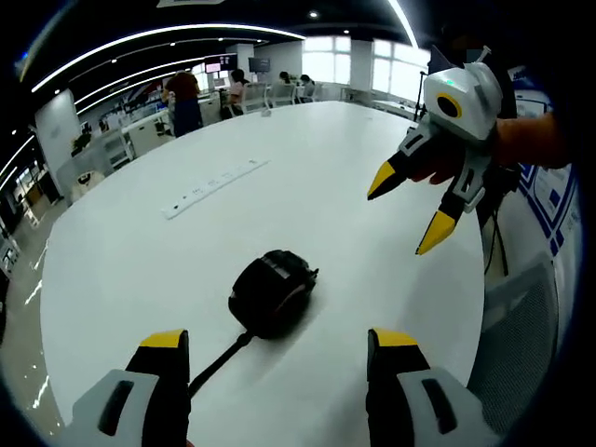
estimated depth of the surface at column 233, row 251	28.1 cm
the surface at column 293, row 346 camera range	18.9 cm
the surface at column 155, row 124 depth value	207.0 cm
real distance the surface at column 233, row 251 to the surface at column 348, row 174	32.2 cm
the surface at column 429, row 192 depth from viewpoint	39.9 cm
